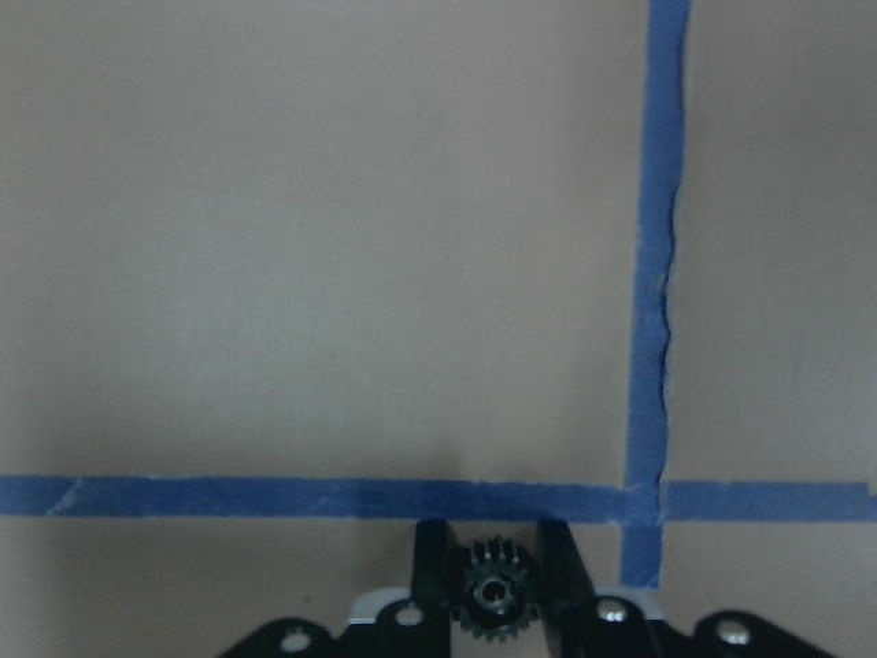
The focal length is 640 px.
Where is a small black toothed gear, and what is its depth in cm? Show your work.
Location: (498, 606)
Edges: (464, 583), (537, 596)
Size in pixels = √((537 − 464)² + (596 − 583)²) = 74 px
Actual size ≈ 1.4 cm
Distance = focal length × actual size / size in pixels = 640 × 1.4 / 74 = 12.1 cm
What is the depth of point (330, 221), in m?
0.161
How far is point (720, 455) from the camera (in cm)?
16.7
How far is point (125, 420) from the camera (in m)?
0.166
